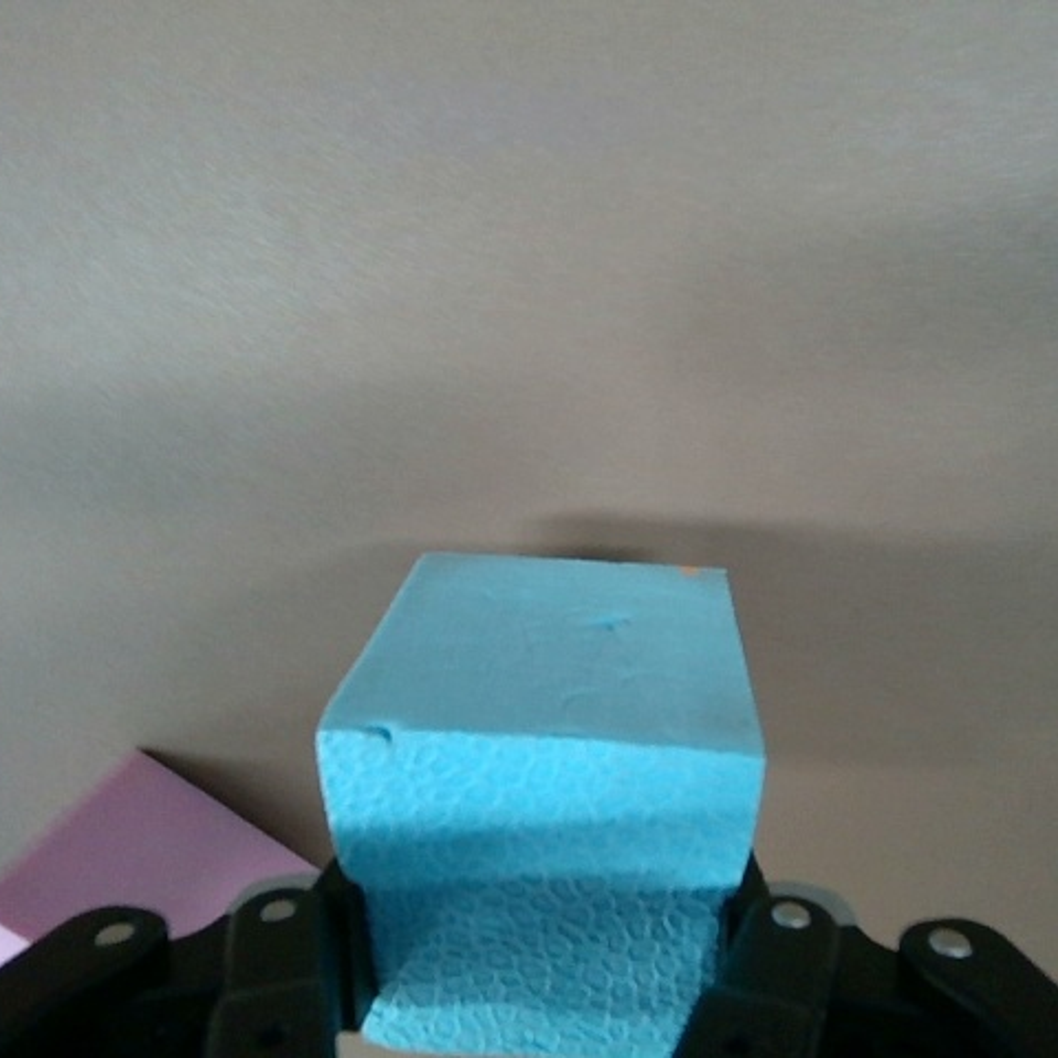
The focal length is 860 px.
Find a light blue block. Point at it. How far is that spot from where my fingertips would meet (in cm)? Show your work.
Where the fingertips would meet: pixel (555, 861), depth ≈ 16.4 cm
Light blue block: pixel (541, 743), depth ≈ 11.1 cm
Forward = object depth - fingertip depth = 11.1 - 16.4 = -5.3 cm
Right of the fingertips ≈ 0.2 cm
Down from the fingertips ≈ -3.5 cm
Distance = √(forward² + right² + down²) = √((-5.3)² + 0.2² + (-3.5)²) = 6.4 cm
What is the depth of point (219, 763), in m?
0.229
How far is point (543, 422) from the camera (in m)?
0.194
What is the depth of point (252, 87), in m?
0.176
